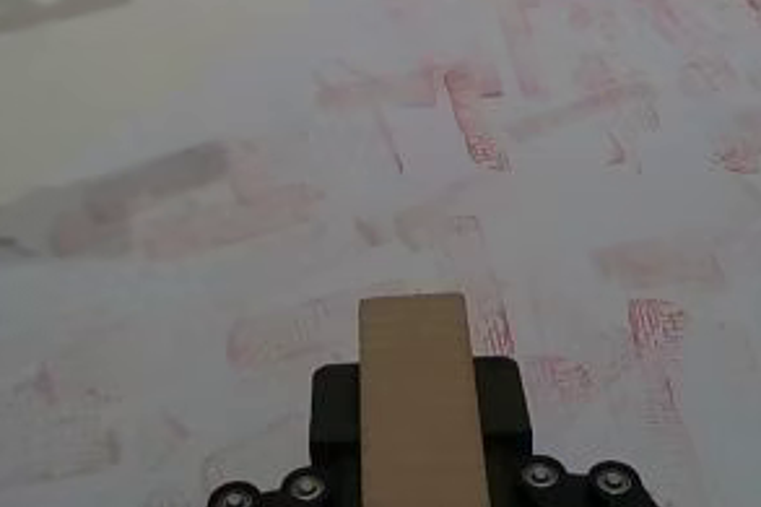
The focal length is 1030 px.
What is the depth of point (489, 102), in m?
0.261
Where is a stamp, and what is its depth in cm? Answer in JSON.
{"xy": [419, 445], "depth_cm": 14.7}
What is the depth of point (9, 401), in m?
0.189
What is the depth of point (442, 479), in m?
0.143
